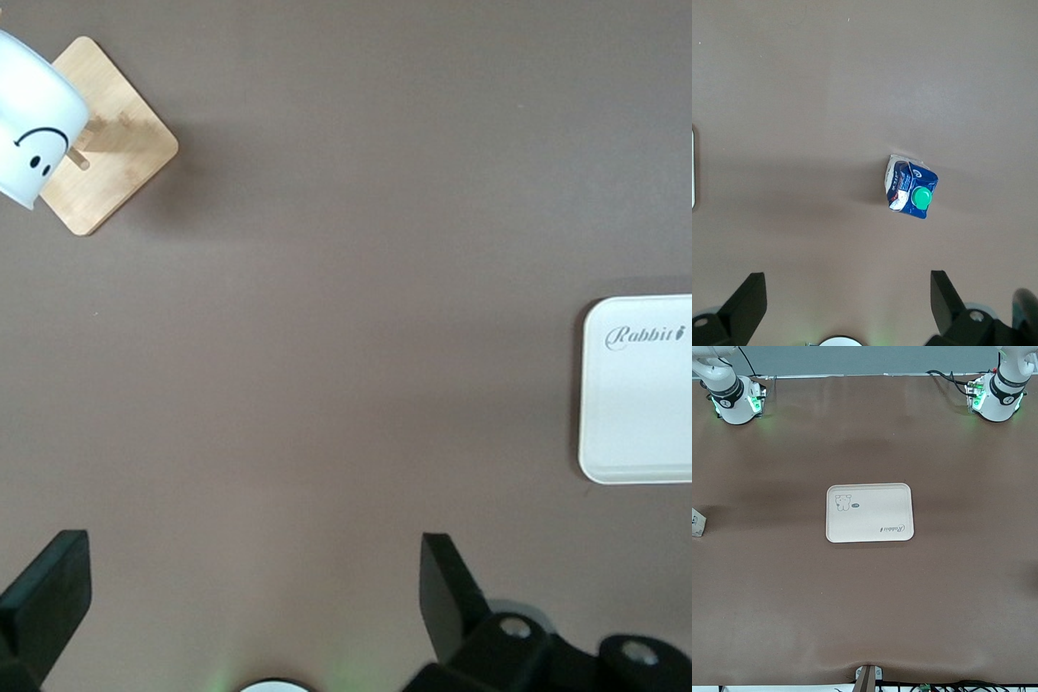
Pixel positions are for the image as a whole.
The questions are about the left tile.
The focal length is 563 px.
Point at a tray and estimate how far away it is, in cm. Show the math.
Location: (670, 424)
Opposite edges: (663, 295), (663, 483)
Span in pixels = 483 - 295 = 188 px
True span ~ 22.0 cm
Depth = focal length * true span / span in pixels = 563 * 22.0 / 188 = 65.9 cm
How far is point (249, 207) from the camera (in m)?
0.642
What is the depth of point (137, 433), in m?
0.690
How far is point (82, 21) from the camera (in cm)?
62.0
